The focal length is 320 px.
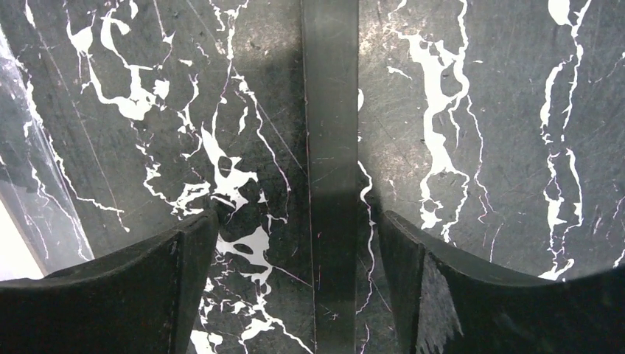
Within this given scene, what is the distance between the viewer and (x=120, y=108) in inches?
5.31

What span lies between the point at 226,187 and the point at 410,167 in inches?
3.41

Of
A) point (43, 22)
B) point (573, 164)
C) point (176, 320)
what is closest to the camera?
point (176, 320)

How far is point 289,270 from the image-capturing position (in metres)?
0.164

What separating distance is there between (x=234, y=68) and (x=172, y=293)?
89 millimetres

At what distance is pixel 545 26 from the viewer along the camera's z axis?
0.134 meters

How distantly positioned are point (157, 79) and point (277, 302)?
4.83 inches

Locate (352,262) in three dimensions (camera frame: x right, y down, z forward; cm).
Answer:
(2.0, 4.1, 16.2)

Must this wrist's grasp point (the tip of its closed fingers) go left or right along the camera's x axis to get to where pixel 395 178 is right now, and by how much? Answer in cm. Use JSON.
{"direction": "right", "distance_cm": 4.7}

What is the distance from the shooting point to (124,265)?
0.082 m

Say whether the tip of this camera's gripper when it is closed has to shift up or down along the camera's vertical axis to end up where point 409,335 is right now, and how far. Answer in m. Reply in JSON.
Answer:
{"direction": "down", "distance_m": 0.033}

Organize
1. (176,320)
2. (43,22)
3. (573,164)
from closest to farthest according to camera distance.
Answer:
(176,320), (43,22), (573,164)

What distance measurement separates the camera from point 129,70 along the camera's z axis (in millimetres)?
130

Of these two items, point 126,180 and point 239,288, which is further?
point 239,288

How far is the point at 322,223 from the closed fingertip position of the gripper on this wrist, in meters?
0.014

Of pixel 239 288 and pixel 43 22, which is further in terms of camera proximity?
pixel 239 288

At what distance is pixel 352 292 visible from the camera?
0.554 ft

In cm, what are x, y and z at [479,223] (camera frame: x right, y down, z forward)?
(8.5, 2.2, 16.1)

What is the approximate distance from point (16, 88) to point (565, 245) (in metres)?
0.269

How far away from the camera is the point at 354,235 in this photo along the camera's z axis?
0.157 metres

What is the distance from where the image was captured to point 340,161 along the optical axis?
0.477 ft

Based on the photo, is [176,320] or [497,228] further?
[497,228]

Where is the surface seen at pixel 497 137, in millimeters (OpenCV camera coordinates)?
(86, -20, 148)

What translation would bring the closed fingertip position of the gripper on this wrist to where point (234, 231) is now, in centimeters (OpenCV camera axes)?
(-3.1, 0.7, 0.6)

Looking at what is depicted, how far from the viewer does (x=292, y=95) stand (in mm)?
137

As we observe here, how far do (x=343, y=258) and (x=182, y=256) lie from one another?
82mm

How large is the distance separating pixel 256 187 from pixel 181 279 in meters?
0.056
